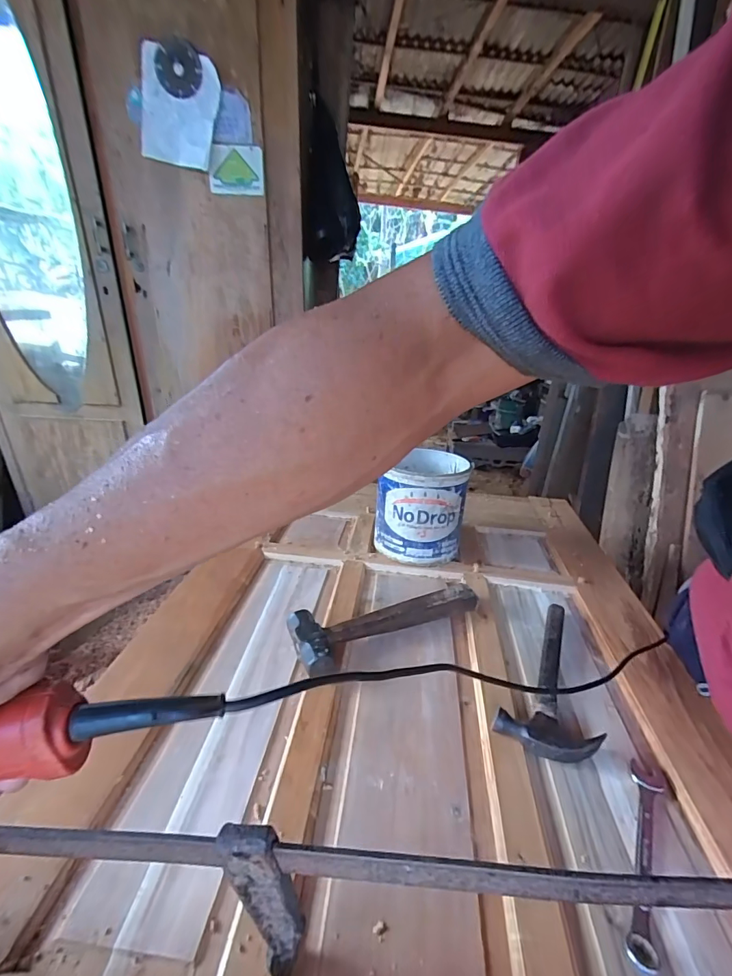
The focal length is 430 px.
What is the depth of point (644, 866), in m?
0.40
